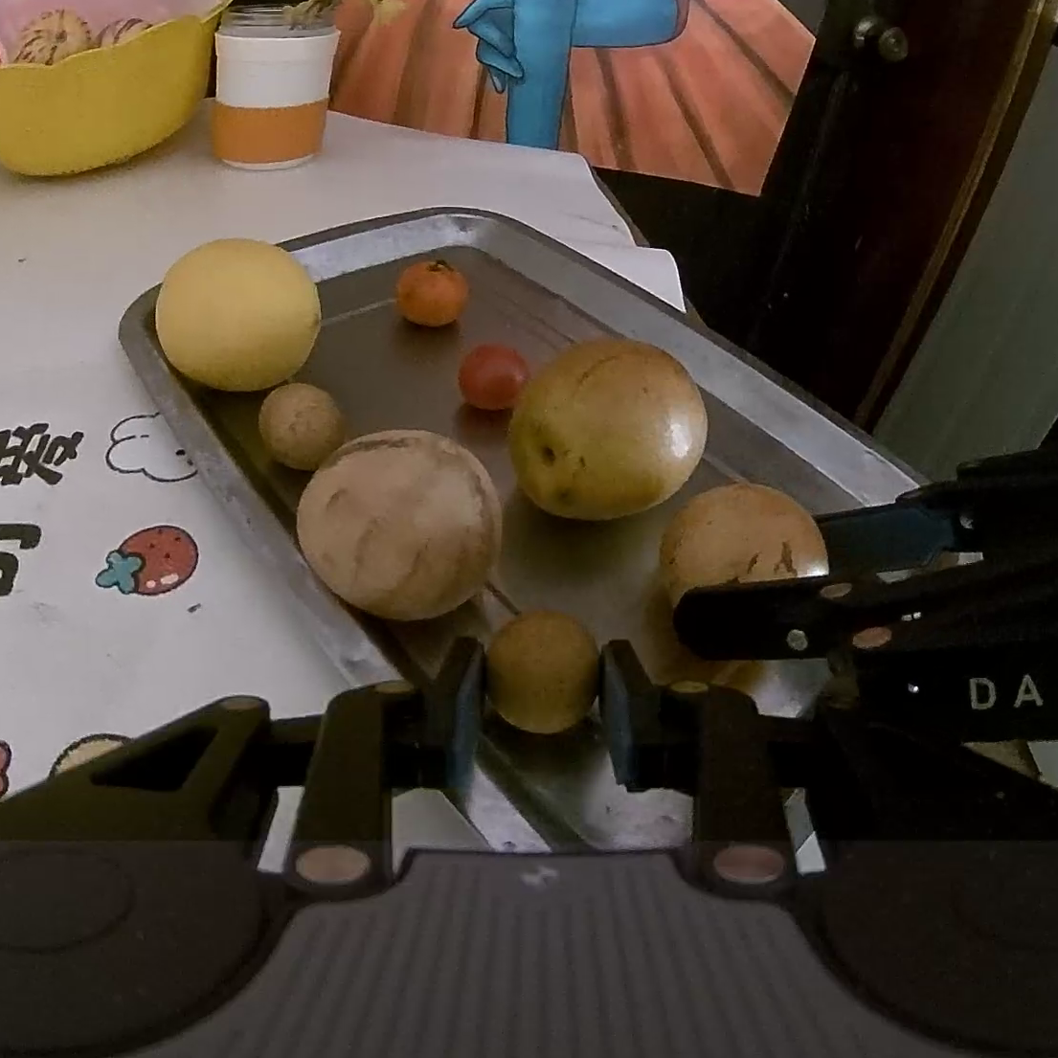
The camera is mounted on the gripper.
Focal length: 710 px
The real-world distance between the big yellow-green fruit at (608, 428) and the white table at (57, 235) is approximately 331 millimetres.
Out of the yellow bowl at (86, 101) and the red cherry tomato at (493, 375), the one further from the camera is the yellow bowl.
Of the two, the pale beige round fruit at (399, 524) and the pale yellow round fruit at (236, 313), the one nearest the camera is the pale beige round fruit.
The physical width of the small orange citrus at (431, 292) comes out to 29 millimetres.
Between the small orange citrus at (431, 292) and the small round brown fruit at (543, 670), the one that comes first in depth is the small round brown fruit.
